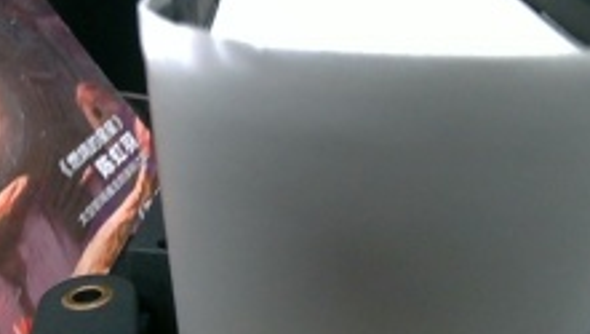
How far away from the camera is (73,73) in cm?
21.9

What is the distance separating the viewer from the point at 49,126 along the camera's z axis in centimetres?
20.2

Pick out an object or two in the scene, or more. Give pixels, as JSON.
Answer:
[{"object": "white book", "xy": [391, 196]}]

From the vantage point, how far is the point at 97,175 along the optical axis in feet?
0.70

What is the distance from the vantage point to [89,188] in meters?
0.21

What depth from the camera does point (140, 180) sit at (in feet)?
0.75

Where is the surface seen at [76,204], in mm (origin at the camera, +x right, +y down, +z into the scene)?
(-77, 13, 202)

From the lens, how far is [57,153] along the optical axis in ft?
0.66

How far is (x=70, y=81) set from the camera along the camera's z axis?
0.22 m

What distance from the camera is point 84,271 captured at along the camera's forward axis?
197 mm

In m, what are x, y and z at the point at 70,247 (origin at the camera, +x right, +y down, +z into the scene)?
(-0.076, 0.027, 0.195)
